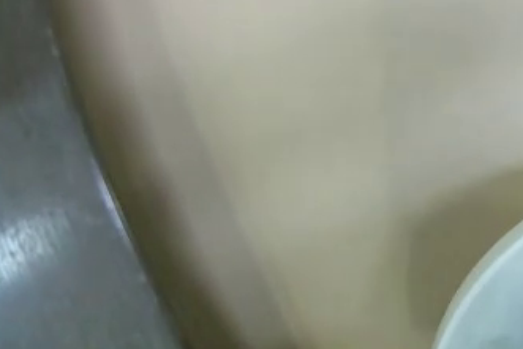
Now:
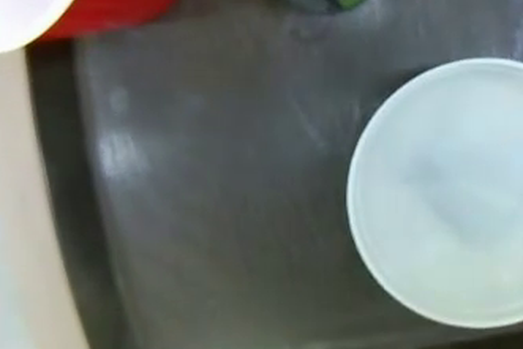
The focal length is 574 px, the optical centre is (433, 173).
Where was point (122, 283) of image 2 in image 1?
out of view
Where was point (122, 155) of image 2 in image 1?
out of view
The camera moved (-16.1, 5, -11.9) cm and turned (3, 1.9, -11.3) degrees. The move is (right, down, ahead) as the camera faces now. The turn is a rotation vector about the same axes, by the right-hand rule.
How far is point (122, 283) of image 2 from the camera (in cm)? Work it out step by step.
Match in image 1: out of view, so can't triangulate
Estimated depth: about 28.5 cm
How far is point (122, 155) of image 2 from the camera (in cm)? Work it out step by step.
Match in image 1: out of view, so can't triangulate
Estimated depth: about 27.5 cm
